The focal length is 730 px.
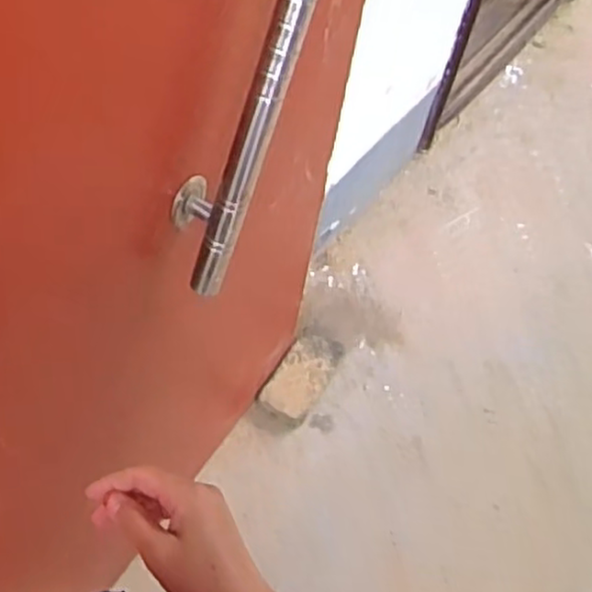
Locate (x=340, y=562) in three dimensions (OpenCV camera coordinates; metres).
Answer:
(0.095, 0.574, 1.564)

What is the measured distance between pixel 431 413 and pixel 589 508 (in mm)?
413

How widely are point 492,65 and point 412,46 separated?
81.8 cm

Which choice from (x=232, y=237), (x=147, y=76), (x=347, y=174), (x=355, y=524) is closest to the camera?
(x=147, y=76)

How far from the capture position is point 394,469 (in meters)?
1.694

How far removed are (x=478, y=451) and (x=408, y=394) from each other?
8.28 inches

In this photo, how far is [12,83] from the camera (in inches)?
21.35

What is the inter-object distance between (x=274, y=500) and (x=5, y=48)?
50.29 inches

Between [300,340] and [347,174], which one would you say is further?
[347,174]

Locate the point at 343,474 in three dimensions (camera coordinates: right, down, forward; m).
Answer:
(0.108, 0.405, 1.660)

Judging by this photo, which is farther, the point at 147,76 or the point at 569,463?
the point at 569,463

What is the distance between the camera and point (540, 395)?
1839mm

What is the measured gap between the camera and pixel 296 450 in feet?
5.448

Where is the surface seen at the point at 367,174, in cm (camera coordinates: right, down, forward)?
(19.0, -32.2, 199.5)

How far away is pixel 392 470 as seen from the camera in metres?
1.692

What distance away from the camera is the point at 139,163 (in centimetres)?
75.9

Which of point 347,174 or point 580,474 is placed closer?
point 580,474

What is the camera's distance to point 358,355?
1.839m

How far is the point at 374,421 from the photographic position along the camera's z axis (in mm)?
1752

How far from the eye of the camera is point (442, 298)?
1992 mm

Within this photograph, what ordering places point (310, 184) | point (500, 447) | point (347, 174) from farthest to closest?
point (347, 174), point (500, 447), point (310, 184)

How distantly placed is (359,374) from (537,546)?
551 millimetres

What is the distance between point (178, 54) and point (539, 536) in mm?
1374
